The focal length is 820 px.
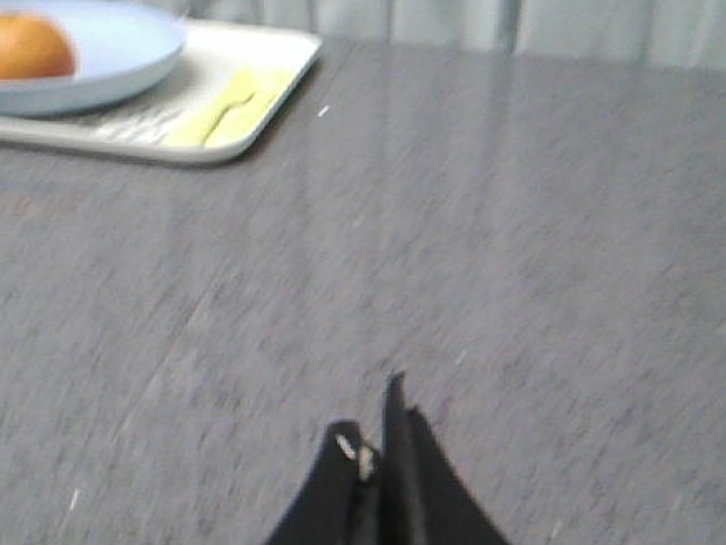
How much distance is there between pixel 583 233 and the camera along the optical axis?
1.406ft

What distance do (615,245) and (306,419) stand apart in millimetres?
207

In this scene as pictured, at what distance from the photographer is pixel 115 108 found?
53.7cm

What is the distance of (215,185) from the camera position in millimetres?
451

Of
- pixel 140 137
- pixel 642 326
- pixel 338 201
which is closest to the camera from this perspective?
pixel 642 326

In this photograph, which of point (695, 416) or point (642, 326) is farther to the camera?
point (642, 326)

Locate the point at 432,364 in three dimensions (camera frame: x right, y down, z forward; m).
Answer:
(0.028, 0.036, 0.324)

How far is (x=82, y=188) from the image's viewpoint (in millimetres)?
437

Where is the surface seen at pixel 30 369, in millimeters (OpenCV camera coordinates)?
(-124, 36, 307)

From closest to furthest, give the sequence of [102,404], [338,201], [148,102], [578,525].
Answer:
[578,525] < [102,404] < [338,201] < [148,102]

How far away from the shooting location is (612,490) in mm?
272

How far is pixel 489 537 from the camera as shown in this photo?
0.268ft

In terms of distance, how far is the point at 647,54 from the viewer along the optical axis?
71.5 centimetres

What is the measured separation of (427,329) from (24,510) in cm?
16.7

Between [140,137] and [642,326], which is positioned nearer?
[642,326]

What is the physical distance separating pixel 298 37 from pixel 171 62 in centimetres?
15.3

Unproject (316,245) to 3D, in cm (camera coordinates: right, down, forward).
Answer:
(-2.3, -1.4, 40.1)

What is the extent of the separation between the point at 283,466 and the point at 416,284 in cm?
12.9

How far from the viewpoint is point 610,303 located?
14.59 inches

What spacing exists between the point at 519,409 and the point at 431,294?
80mm

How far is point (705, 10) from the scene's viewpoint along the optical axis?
2.248 ft

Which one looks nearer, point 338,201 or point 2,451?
point 2,451

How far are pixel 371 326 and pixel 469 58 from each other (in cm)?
42.2
